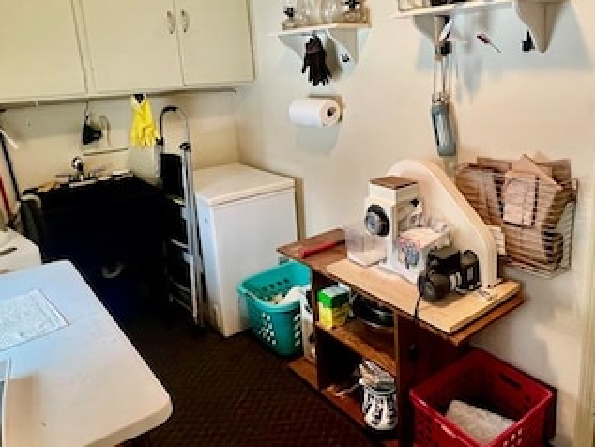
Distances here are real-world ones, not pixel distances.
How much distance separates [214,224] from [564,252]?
1.67 meters

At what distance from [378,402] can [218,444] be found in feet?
2.12

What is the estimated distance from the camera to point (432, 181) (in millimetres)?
1650

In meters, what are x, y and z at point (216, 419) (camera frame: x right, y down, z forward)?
(-0.31, 0.80, 2.19)

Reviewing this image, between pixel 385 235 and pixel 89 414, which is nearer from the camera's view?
pixel 89 414

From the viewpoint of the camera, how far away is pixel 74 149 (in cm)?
289

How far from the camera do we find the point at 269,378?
2404 millimetres

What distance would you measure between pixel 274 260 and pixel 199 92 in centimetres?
118

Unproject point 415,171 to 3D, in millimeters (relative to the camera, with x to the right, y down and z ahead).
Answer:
(435, -190, 1697)

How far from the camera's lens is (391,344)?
1.92m

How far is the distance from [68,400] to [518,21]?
5.21 feet

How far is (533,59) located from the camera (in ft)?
4.74

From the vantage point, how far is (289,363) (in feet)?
8.12

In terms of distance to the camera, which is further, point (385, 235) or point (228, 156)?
point (228, 156)

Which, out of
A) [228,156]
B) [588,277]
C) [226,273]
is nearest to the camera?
[588,277]

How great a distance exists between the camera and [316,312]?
216 cm

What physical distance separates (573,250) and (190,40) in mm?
2210

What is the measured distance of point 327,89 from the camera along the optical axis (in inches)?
93.9

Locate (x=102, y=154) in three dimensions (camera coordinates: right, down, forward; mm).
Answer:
(-1096, -416, 2984)

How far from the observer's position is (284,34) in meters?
2.29

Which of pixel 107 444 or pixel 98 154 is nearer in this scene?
pixel 107 444

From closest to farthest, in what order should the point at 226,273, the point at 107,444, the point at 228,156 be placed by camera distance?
the point at 107,444 → the point at 226,273 → the point at 228,156

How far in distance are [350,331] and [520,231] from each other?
851mm
